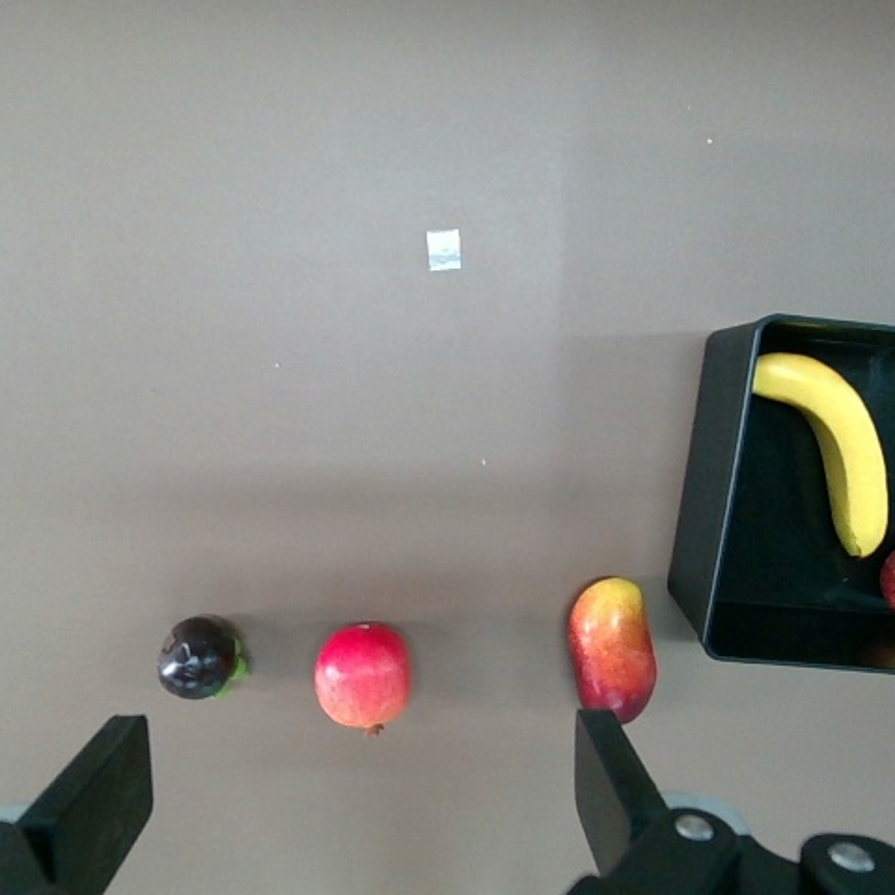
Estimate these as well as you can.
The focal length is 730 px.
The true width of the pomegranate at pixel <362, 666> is 7 cm.
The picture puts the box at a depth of 60 cm.
